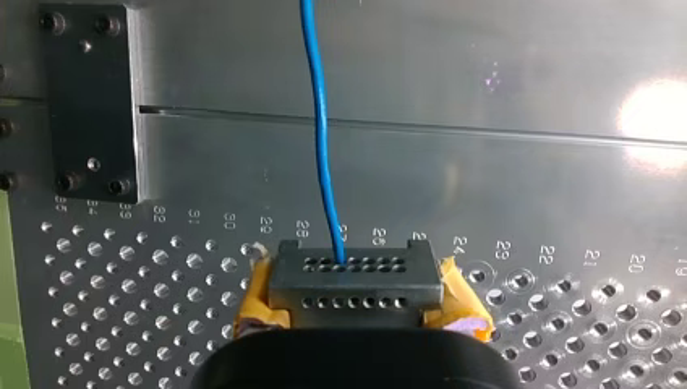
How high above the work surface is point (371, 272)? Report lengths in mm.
122

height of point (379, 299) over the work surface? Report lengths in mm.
127

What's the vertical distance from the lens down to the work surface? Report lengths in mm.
233

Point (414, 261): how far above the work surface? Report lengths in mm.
116

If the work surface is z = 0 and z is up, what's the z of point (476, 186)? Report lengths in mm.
0

